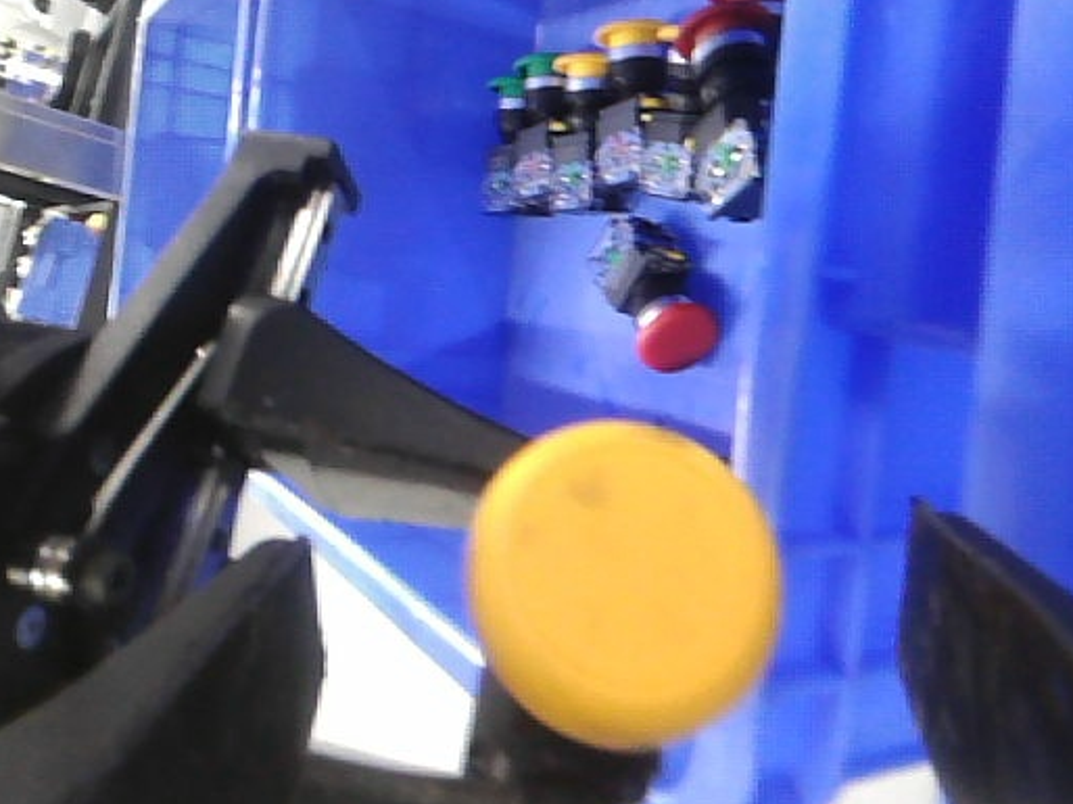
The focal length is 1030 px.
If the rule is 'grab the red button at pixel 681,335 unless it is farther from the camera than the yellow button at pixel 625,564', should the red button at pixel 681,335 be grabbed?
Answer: no
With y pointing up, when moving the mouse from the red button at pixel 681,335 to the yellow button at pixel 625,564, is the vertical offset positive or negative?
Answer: negative
